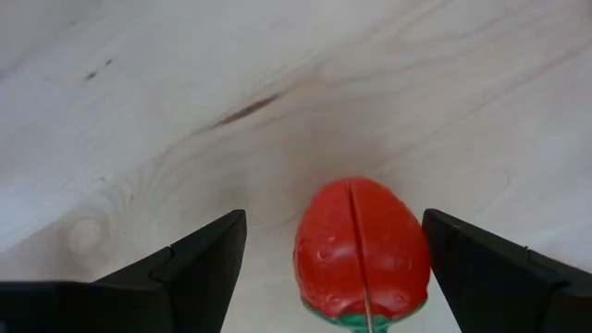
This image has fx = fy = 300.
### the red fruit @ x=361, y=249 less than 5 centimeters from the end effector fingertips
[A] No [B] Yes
B

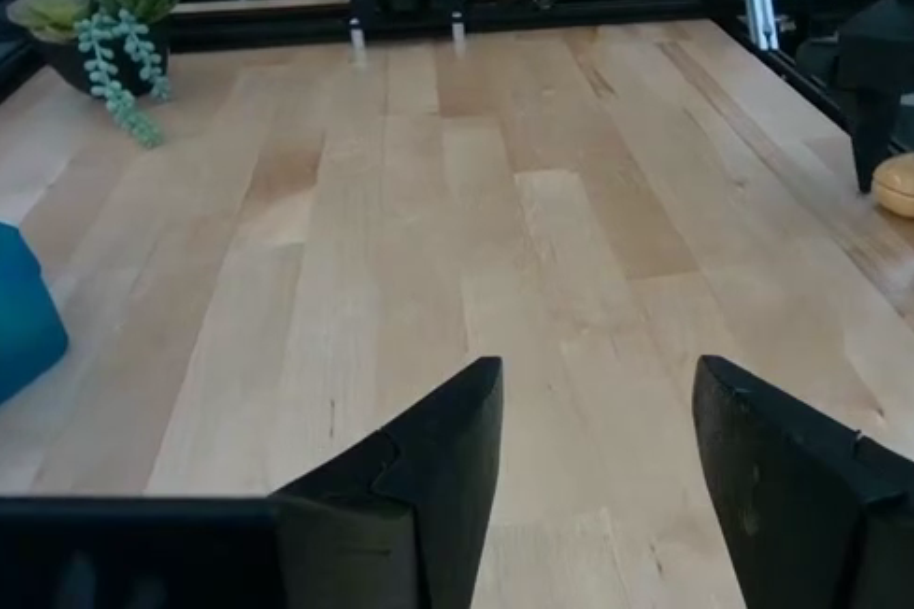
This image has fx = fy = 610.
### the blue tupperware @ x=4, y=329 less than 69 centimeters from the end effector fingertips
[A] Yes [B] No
A

